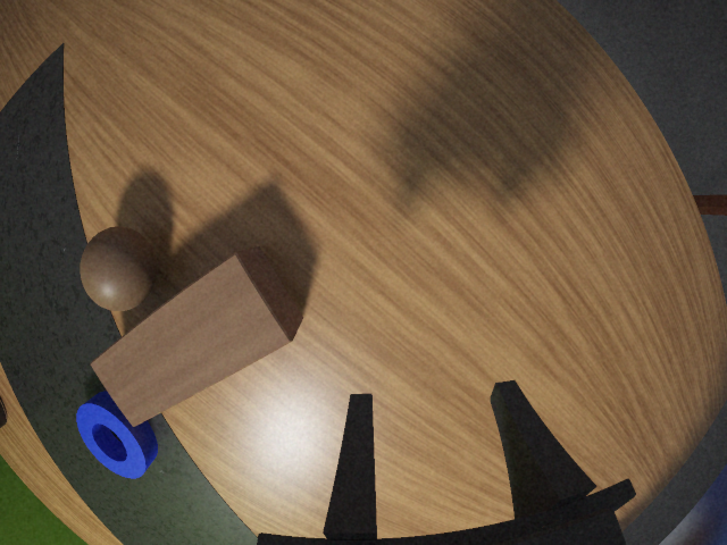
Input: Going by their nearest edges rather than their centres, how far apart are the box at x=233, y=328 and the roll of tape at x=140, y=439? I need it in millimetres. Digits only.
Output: 26
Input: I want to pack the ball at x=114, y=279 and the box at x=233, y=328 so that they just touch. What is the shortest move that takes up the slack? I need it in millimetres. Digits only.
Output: 9
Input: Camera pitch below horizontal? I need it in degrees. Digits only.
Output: 81
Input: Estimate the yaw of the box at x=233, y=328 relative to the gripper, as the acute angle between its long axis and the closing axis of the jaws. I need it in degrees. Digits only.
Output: 28
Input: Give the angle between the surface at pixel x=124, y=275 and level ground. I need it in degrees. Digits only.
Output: 49
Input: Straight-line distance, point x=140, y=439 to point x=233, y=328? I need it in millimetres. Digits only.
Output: 125
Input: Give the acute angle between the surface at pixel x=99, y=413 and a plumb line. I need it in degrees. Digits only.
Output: 89
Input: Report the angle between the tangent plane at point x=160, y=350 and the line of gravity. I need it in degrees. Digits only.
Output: 90
